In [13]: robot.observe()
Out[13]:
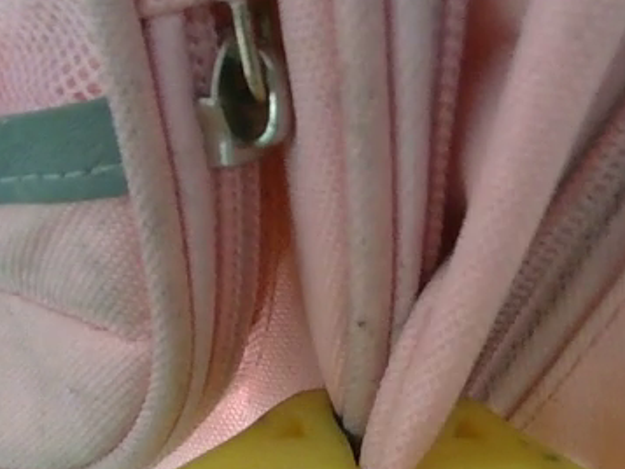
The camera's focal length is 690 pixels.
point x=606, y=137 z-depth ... 7.3 centimeters
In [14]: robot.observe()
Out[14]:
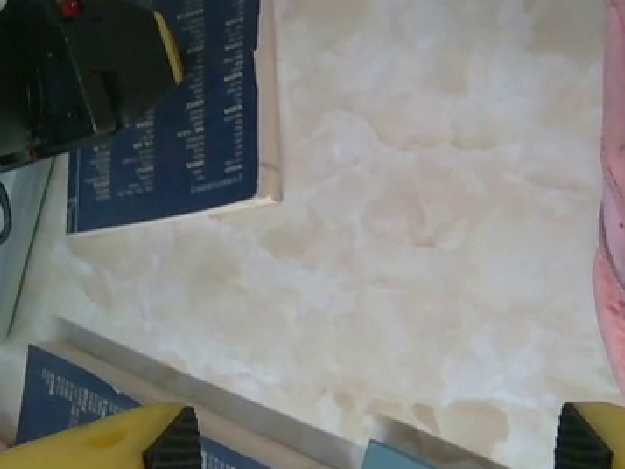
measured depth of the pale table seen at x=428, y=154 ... 29.4 centimeters
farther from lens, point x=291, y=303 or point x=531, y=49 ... point x=291, y=303
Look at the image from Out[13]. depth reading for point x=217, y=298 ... 9.3 centimeters
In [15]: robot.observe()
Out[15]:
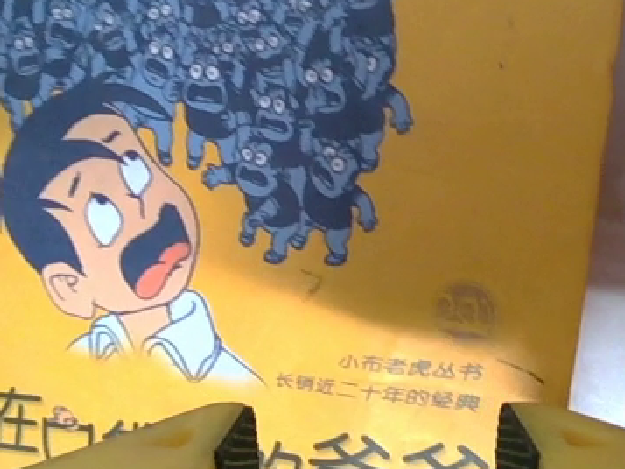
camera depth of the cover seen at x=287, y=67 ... 11.0 centimeters
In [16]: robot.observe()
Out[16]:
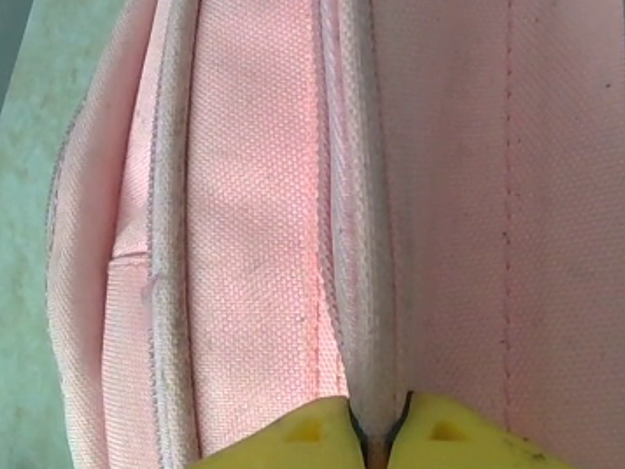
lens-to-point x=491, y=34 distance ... 11.2 centimeters
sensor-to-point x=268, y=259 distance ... 11.9 centimeters
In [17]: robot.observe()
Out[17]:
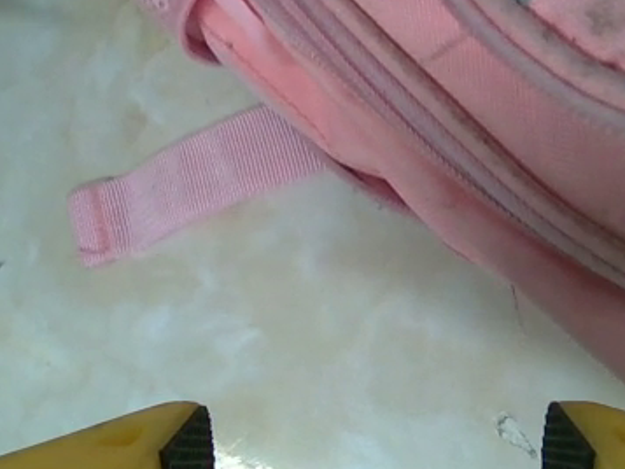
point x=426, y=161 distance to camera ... 13.2 centimeters
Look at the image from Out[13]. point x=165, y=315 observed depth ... 8.7 centimeters
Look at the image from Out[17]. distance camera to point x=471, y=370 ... 17.5 centimeters
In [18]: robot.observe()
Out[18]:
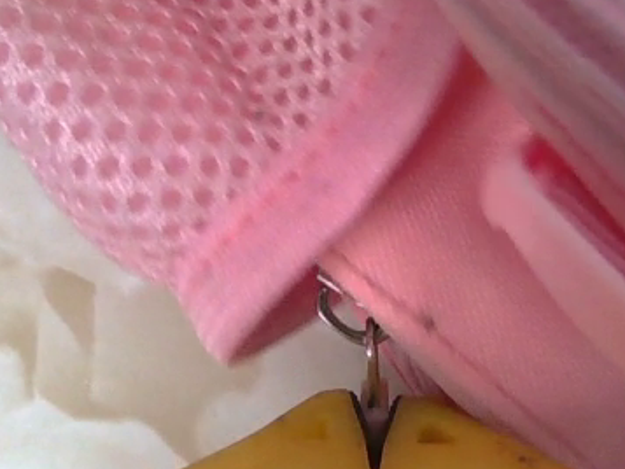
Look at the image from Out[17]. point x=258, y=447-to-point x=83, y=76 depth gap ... 3.9 centimeters
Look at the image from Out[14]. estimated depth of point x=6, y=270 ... 38.8 centimeters
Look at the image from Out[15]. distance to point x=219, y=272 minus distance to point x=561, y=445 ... 5.0 centimeters
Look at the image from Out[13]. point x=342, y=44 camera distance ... 6.7 centimeters
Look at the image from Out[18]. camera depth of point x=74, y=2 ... 7.2 centimeters
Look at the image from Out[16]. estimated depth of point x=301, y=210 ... 11.7 centimeters
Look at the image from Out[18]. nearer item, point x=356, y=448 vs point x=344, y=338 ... point x=356, y=448
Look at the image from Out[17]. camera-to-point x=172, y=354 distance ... 21.3 centimeters
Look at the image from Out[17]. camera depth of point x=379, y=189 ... 18.3 centimeters
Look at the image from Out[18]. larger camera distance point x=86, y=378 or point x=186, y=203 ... point x=86, y=378
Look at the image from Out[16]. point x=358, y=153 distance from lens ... 9.1 centimeters
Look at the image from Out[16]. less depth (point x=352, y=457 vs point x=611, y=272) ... point x=352, y=457
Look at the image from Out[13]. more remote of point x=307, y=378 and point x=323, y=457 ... point x=307, y=378
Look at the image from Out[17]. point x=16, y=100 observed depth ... 25.0 centimeters
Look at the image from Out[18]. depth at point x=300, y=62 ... 7.4 centimeters
